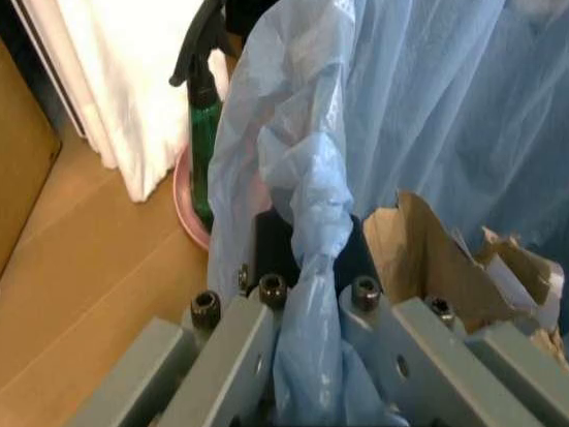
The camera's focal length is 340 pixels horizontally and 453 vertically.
Prompt: How much larger is the depth of point x=93, y=304 than that of point x=486, y=161 (centimetres)? Return JSON.
Response: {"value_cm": 21}

Prompt: How much larger is the depth of point x=196, y=206 than that of point x=432, y=103 (centimetres)? Return JSON.
Response: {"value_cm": 24}

Prompt: How far are point x=433, y=32 and point x=432, y=103 from each other (centimetres)? Return JSON.
Response: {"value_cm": 3}

Prompt: Taking 30cm as the threshold, is point x=433, y=32 beyond it from the camera? Return JSON.
Response: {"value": false}

Prompt: is the camera less than 90cm away from point x=21, y=321
Return JSON.
Response: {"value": true}

Prompt: I want to know how far point x=155, y=73 is from the camera. I need it in centimetres. Return JSON.
Response: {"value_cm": 43}

